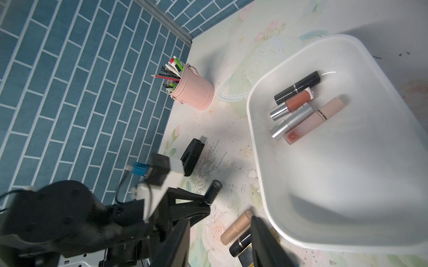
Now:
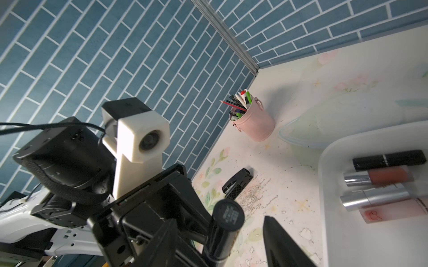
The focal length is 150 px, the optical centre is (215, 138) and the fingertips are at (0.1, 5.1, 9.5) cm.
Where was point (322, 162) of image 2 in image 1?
[249, 104]
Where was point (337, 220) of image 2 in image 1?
[270, 152]
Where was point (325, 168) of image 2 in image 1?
[253, 110]
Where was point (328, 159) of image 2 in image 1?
[254, 100]
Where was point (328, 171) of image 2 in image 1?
[256, 112]
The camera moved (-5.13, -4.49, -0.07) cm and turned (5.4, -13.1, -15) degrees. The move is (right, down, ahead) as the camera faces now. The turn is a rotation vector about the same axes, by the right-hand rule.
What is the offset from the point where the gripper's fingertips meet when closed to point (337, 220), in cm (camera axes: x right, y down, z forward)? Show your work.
In image 1: (270, 152)
Lens distortion: small, but non-square pixels can throw off triangulation
Estimated depth ~ 24.7 cm
Right of the camera ~ 20.0 cm
Down from the camera ~ 12.6 cm
From the fingertips = (right, down, depth) - fingertips = (20.0, 12.6, 24.7) - (0.1, 5.1, 9.5) = (19.9, 7.5, 15.2) cm
Would the fingertips close on that exact spot? no
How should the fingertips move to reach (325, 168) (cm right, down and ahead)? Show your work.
In image 1: (253, 110)
Lens distortion: small
Corrected for the turn = (253, 110) rotated by (-5.4, 13.1, 15) degrees = (296, 139)
Shift in x = 296 - 325 = -29 px
Pixels from centre = 296 - 215 = 81 px
Depth = (focal length * move right - pixels from centre * move ahead) / shift = (150 * (-5.13) - 81 * (-0.07)) / (-29) = (-769.5 - (-5.67)) / (-29) = -763.83 / (-29) = 26.3 cm
Right of the camera ~ 19.1 cm
Down from the camera ~ 5.0 cm
From the fingertips = (right, down, depth) - fingertips = (19.1, 5.0, 26.3) - (0.1, 5.1, 9.5) = (19.0, -0.1, 16.8) cm
Would the fingertips close on that exact spot? no
